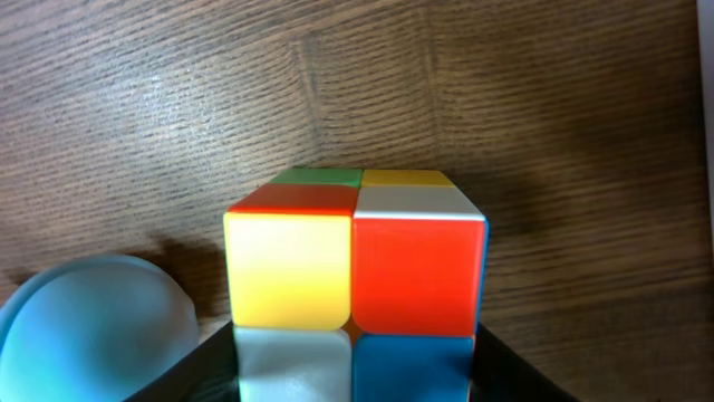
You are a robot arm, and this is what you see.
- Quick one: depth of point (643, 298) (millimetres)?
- Roughly 120mm from the viewpoint.
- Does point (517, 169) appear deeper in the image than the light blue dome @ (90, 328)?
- yep
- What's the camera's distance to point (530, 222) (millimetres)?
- Close to 116mm.
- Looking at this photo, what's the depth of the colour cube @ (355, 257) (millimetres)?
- Its depth is about 70mm.
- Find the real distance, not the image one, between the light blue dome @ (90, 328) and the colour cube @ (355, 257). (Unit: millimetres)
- About 72mm.
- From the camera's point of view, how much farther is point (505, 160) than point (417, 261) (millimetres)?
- Estimated 42mm.
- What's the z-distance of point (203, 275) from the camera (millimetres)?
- Somewhere near 129mm.
